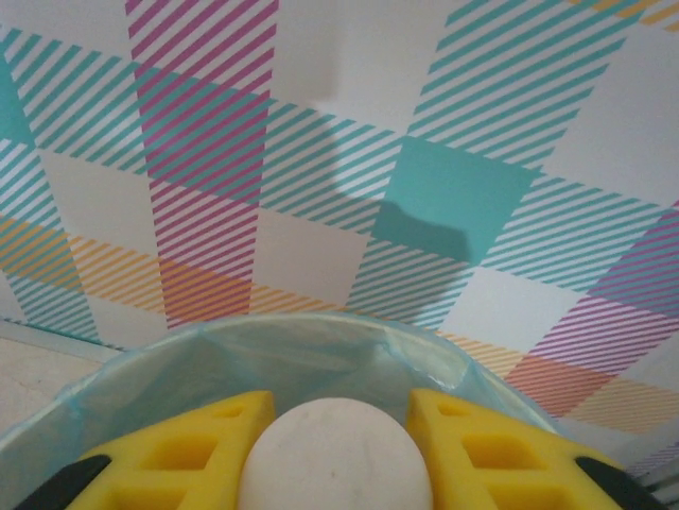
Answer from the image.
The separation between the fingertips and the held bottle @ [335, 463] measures 0.03 m.
